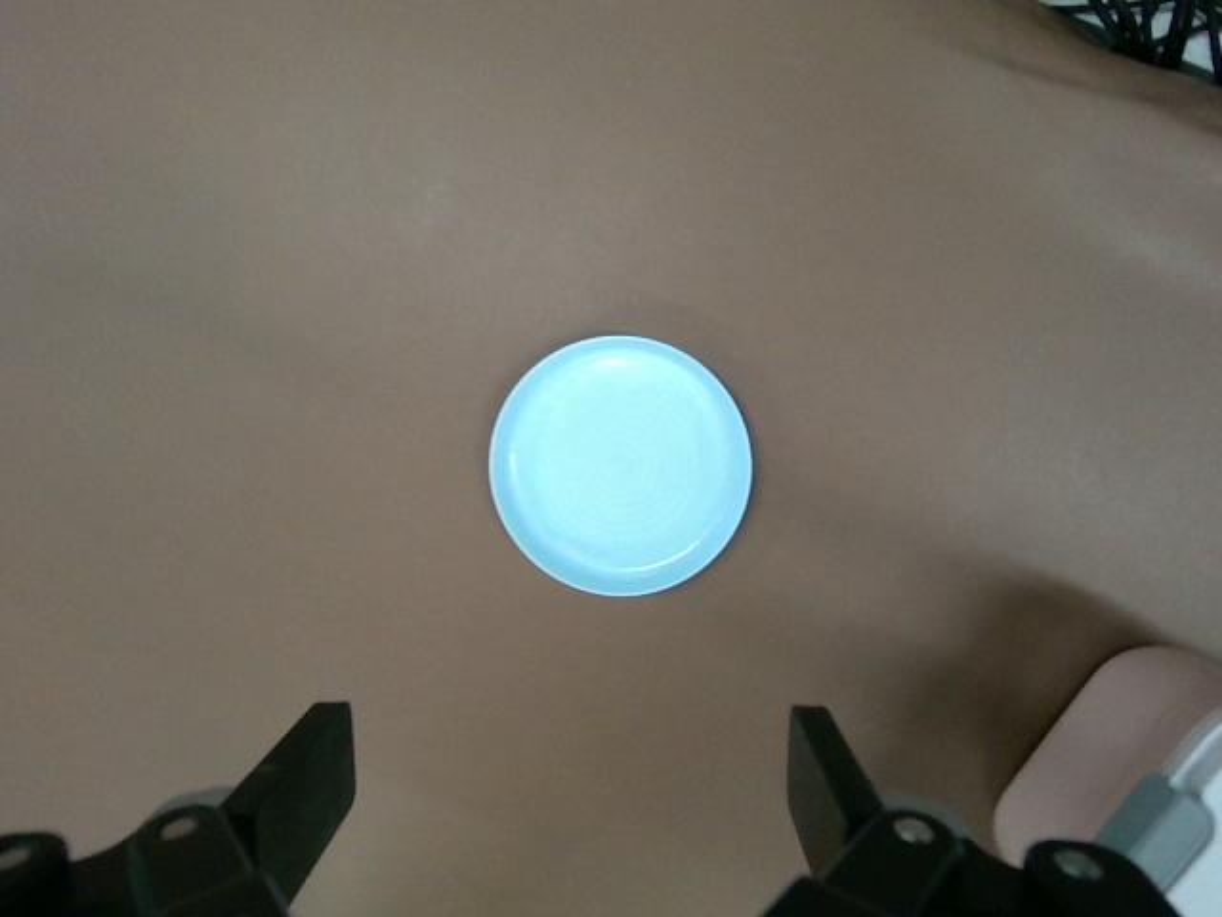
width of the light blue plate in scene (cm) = 18.6
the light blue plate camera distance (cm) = 53.2
